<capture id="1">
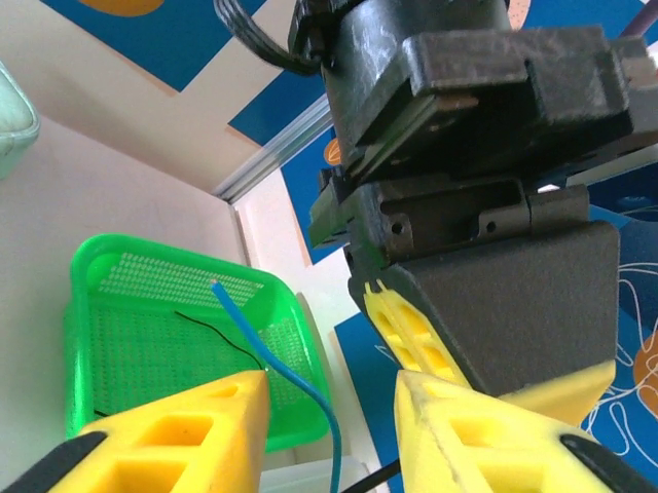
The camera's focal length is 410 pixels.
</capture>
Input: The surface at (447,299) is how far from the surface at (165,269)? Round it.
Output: 50 cm
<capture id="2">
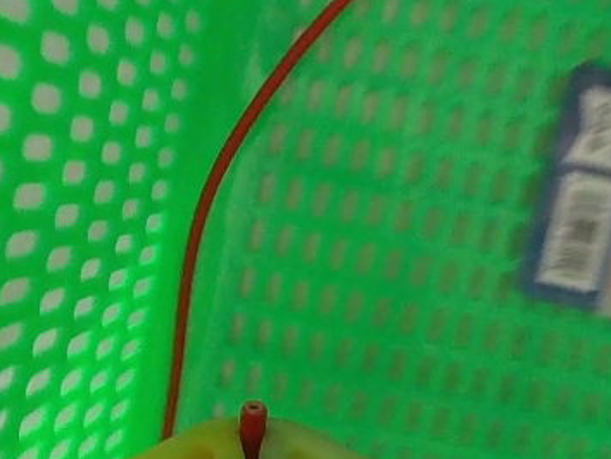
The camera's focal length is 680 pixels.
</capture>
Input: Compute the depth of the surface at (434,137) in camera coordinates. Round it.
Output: 16 cm
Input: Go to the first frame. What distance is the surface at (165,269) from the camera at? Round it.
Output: 53 cm
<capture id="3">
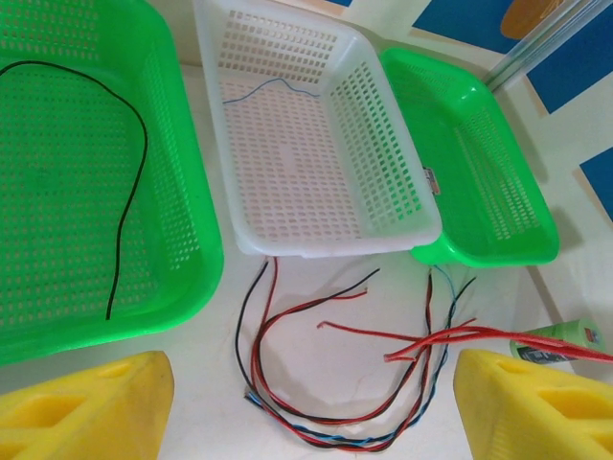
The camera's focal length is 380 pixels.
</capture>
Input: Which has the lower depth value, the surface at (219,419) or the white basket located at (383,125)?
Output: the surface at (219,419)
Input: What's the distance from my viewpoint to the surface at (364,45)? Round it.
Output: 55 cm
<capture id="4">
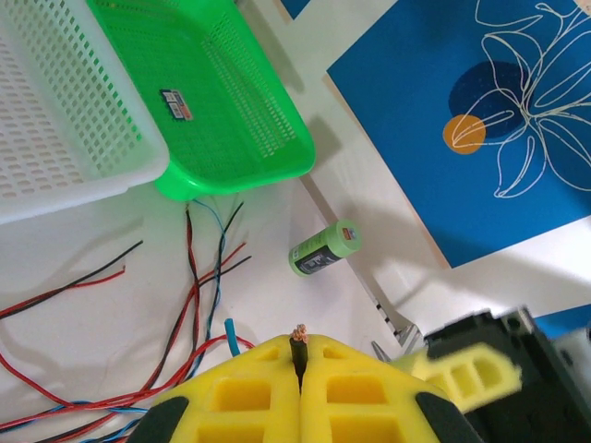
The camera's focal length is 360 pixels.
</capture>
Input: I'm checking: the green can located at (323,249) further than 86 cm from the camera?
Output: no
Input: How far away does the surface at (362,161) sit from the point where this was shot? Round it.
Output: 67 cm
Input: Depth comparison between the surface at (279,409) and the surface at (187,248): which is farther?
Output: the surface at (187,248)
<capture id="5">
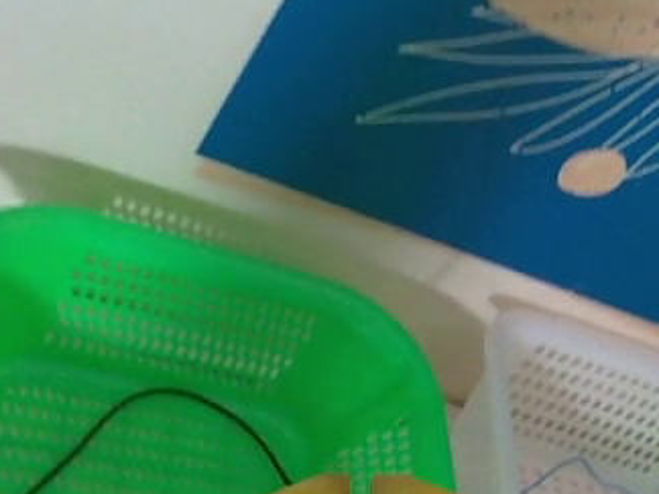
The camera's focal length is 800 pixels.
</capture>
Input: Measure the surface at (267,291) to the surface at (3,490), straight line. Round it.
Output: 16 cm
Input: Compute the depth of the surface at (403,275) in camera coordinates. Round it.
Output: 49 cm
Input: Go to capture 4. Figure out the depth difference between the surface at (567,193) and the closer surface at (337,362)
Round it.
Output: 43 cm
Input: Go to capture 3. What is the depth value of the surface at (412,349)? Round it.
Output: 48 cm
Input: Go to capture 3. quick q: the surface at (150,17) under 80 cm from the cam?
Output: yes
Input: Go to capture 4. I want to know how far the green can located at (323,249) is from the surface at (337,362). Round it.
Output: 43 cm
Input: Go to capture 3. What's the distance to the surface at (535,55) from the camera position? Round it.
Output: 70 cm
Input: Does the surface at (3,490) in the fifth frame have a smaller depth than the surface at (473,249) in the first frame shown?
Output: no
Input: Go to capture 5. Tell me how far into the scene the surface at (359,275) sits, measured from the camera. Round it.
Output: 49 cm
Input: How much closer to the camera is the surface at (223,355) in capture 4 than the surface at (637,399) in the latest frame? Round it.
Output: 13 cm
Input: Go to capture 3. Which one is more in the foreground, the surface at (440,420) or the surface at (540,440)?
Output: the surface at (540,440)
